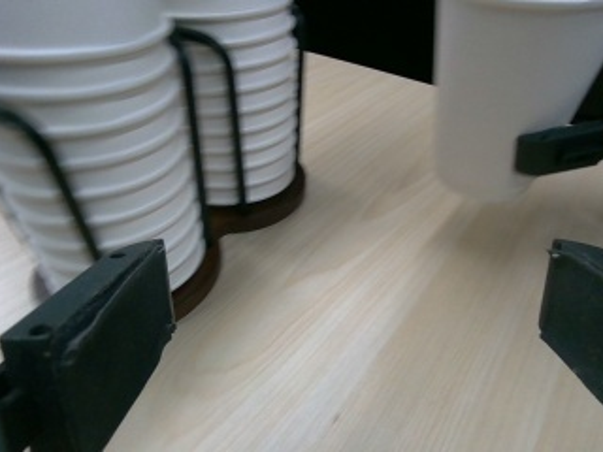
Which lies at a shorter distance from the camera: the point at x=419, y=125 or the point at x=211, y=307? The point at x=211, y=307.
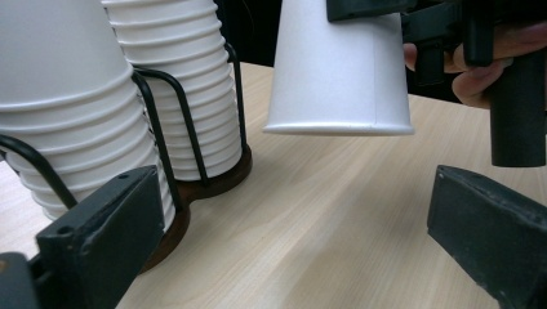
Which lies at a shorter distance from the camera: the point at x=218, y=211 or the point at x=316, y=41? The point at x=316, y=41.
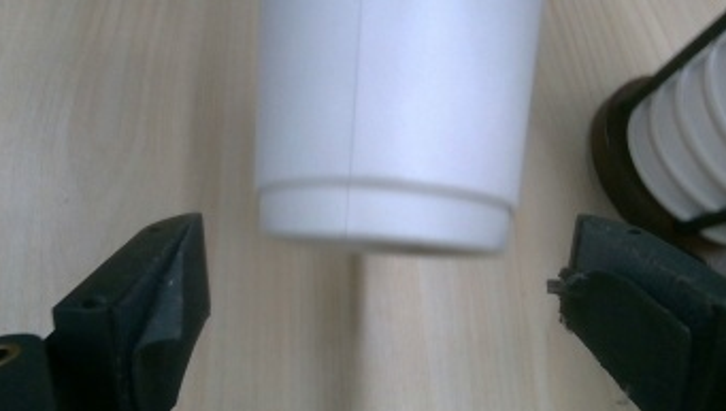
Which lies at a shorter distance from the camera: the point at x=414, y=75 or the point at x=62, y=101? The point at x=414, y=75.
